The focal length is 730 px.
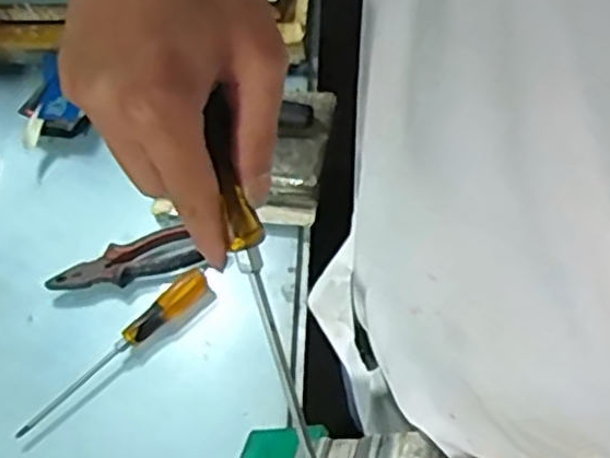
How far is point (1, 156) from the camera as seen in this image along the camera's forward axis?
0.951 metres

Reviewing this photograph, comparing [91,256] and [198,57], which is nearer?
[198,57]

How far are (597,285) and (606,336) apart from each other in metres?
0.023

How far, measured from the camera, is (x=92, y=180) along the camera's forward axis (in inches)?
36.50

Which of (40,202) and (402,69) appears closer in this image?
(402,69)

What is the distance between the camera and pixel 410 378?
14.75 inches

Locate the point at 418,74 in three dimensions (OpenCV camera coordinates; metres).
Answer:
(0.045, -0.061, 0.285)

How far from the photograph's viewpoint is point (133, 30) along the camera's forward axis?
27.1cm

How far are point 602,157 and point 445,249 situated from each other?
9.1cm

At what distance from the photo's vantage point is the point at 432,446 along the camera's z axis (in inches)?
14.74

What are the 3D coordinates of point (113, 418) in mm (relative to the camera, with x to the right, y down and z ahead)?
(-197, 196, 767)

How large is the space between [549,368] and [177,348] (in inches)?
22.15

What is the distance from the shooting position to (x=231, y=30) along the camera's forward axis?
281 mm

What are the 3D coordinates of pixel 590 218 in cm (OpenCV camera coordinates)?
(9.4, -0.4, 23.4)

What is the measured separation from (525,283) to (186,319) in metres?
0.577

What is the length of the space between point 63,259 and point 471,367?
64.3cm

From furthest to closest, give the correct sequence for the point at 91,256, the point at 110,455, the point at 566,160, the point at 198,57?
the point at 91,256 → the point at 110,455 → the point at 198,57 → the point at 566,160

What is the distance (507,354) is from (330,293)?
0.796 ft

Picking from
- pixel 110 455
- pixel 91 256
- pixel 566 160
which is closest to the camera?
pixel 566 160

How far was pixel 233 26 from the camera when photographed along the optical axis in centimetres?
28.1

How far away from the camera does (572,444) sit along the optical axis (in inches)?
12.57

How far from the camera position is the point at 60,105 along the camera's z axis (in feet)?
3.036

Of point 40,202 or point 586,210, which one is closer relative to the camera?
point 586,210
